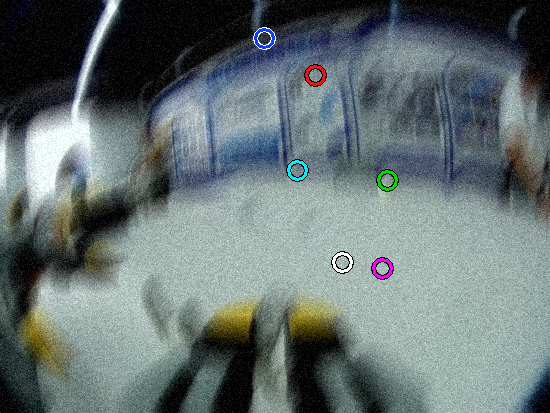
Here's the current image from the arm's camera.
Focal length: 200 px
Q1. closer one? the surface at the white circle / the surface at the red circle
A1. That would be the surface at the white circle.

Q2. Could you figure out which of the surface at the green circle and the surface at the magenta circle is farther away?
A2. My answer is the surface at the green circle.

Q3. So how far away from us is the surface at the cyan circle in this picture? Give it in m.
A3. Roughly 2.377 m.

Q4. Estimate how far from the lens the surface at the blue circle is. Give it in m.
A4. The surface at the blue circle sits about 1.994 m away.

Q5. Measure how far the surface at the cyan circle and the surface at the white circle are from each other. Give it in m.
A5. It comes to 2.139 m.

